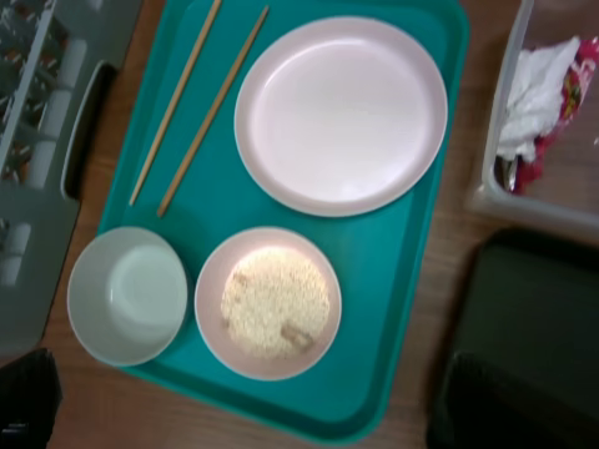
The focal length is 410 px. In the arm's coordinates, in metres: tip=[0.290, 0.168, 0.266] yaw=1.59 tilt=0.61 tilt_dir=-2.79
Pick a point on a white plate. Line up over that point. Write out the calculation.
White plate: pixel (342, 107)
Spot straight below the gripper: (320, 305)
Offset right in the picture ≈ 0.024 m
Offset up in the picture ≈ 0.179 m
Picture right, in the arm's axes = (cos(yaw), sin(yaw)) = (cos(1.59), sin(1.59)) = (-0.019, 1.000)
Picture up, in the arm's axes = (-sin(yaw), cos(yaw)) = (-1.000, -0.019)
Move = offset right * picture right + offset up * picture up = 0.024 * (-0.019, 1.000) + 0.179 * (-1.000, -0.019) = (-0.179, 0.021) m
Target = tip + move = (0.290, 0.168) + (-0.179, 0.021) = (0.111, 0.189) m
Distance to move = sqrt((-0.179)^2 + 0.021^2) = 0.180 m
Already lined up (within 0.02 m)? 0.180 >= 0.02, so no
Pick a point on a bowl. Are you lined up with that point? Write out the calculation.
Bowl: pixel (127, 282)
Spot straight below the gripper: (320, 305)
Offset right in the picture ≈ -0.190 m
Offset up in the picture ≈ 0.018 m
Picture right, in the arm's axes = (cos(yaw), sin(yaw)) = (cos(1.59), sin(1.59)) = (-0.019, 1.000)
Picture up, in the arm's axes = (-sin(yaw), cos(yaw)) = (-1.000, -0.019)
Move = offset right * picture right + offset up * picture up = -0.190 * (-0.019, 1.000) + 0.018 * (-1.000, -0.019) = (-0.014, -0.190) m
Target = tip + move = (0.290, 0.168) + (-0.014, -0.190) = (0.276, -0.022) m
Distance to move = sqrt((-0.014)^2 + (-0.190)^2) = 0.191 m
Lined up (within 0.02 m)? 0.191 >= 0.02, so no
